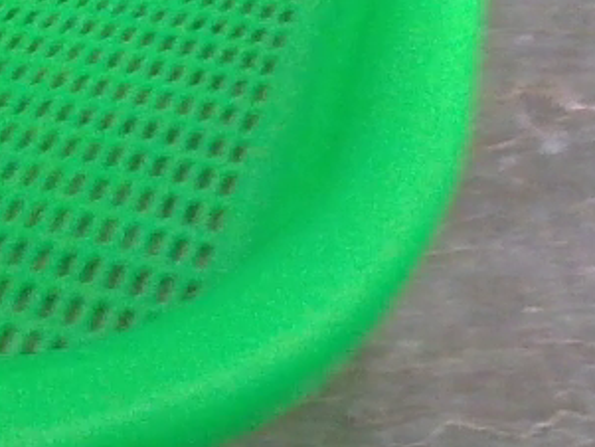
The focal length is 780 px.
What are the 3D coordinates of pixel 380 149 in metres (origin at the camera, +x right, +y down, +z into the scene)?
(0.011, -0.009, 0.099)

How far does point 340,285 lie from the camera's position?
8.9cm

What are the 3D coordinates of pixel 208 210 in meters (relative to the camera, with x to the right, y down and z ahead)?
(-0.024, -0.004, 0.207)

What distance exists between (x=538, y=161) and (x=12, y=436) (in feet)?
0.601

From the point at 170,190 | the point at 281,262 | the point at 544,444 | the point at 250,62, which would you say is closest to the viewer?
the point at 281,262

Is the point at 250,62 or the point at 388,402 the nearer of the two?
the point at 388,402

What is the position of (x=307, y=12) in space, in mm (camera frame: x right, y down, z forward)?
(3, -68, 250)

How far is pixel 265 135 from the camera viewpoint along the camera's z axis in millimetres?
222

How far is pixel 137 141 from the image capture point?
0.219 meters

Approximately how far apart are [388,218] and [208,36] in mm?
164

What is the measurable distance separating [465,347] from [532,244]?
0.038 metres

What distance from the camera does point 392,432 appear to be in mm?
182

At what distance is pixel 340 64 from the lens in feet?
0.764

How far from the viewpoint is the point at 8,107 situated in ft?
0.732

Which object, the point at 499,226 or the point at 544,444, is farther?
the point at 499,226

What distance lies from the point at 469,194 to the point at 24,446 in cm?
16.3

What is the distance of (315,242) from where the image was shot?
0.304 ft

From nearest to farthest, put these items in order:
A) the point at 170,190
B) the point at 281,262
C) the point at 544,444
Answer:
the point at 281,262 < the point at 544,444 < the point at 170,190

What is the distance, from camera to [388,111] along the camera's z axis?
0.104m

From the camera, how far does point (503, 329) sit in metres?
0.198

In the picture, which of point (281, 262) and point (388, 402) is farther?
point (388, 402)

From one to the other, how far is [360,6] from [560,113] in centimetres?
7.0

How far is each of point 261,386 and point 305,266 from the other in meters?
0.015
